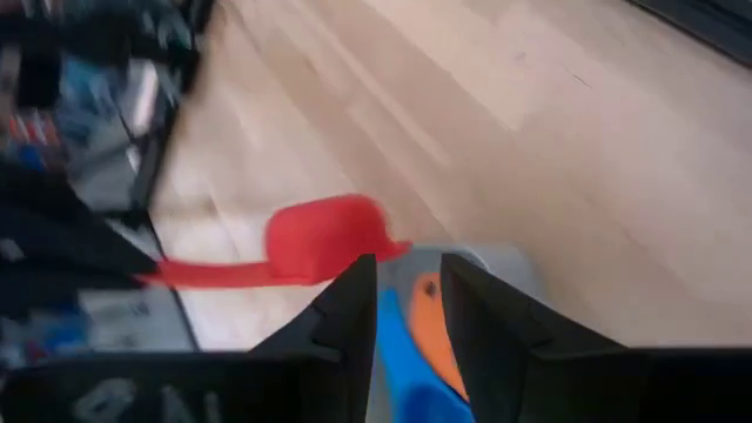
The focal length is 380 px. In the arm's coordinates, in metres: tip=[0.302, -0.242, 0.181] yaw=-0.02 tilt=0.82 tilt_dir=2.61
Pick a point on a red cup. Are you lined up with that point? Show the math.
Red cup: at (314, 239)
Spot straight below the gripper: (587, 244)
Error right in the picture ≈ -0.075 m
Error up in the picture ≈ 0.006 m
Picture right, in the arm's axes = (cos(yaw), sin(yaw)) = (cos(-0.02), sin(-0.02)) = (1.000, -0.020)
Picture up, in the arm's axes = (-sin(yaw), cos(yaw)) = (0.020, 1.000)
Move = error right · picture right + error up · picture up = -0.075 · (1.000, -0.020) + 0.006 · (0.020, 1.000) = (-0.075, 0.007) m
Goal = tip + move = (0.302, -0.242) + (-0.075, 0.007) = (0.227, -0.235) m
Length of the move = √((-0.075)² + 0.007²) = 0.075 m
Lined up (within 0.02 m)? 0.075 ≥ 0.02, so no
